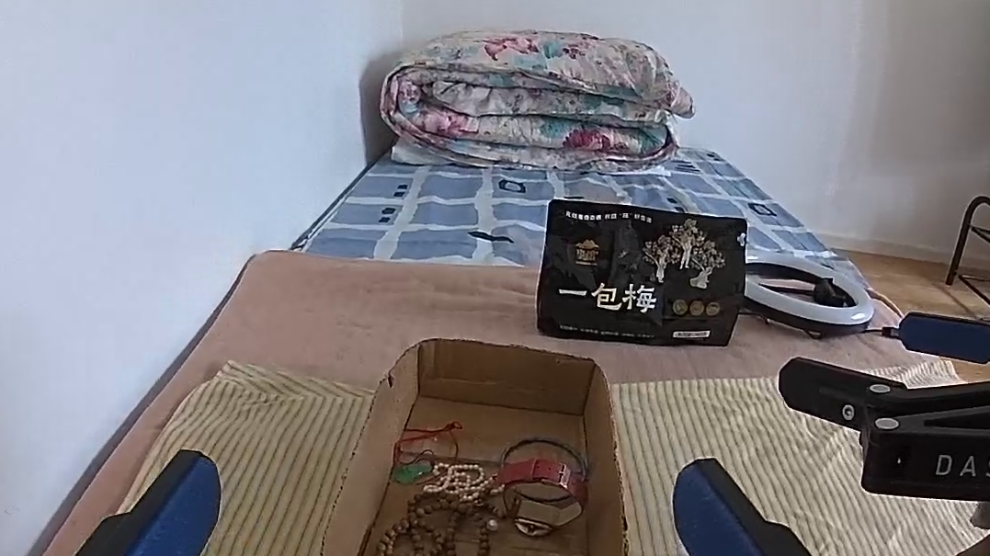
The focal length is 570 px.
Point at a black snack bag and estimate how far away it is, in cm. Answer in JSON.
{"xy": [634, 274], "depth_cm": 59.9}
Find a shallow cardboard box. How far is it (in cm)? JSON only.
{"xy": [507, 394], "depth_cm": 50.4}
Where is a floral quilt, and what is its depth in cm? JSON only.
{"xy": [542, 100], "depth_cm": 125.9}
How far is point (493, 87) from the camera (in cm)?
125.0
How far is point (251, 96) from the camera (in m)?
0.710
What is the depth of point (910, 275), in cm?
159.2
